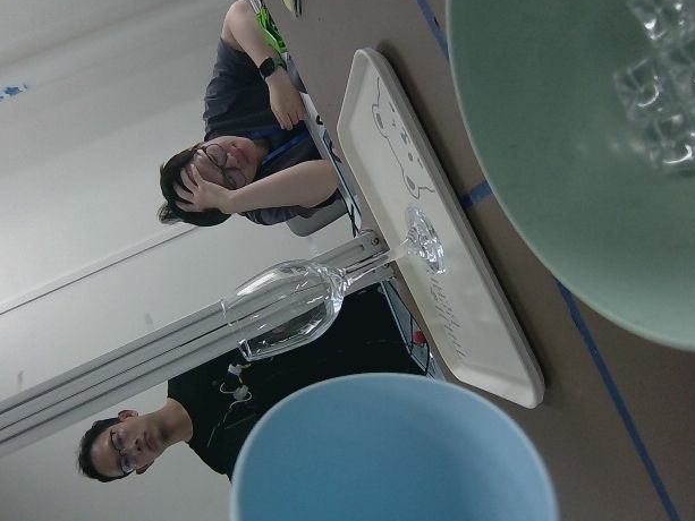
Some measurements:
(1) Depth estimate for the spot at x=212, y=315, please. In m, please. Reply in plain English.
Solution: Seen from the camera, the spot at x=212, y=315 lies at a depth of 0.65 m.
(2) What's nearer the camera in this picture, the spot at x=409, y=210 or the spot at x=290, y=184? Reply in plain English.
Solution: Of the spot at x=409, y=210 and the spot at x=290, y=184, the one in front from the camera's view is the spot at x=409, y=210.
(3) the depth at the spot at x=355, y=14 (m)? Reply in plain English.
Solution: Along the camera's viewing axis, the spot at x=355, y=14 is 0.42 m out.
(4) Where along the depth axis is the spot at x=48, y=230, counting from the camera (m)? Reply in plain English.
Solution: The spot at x=48, y=230 sits 2.49 m from the camera.
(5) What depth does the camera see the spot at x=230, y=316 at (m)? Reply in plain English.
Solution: In camera coordinates, the spot at x=230, y=316 has a depth of 0.45 m.
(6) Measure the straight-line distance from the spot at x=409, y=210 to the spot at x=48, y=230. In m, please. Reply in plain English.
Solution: The 3D distance between the spot at x=409, y=210 and the spot at x=48, y=230 comes to 2.48 m.
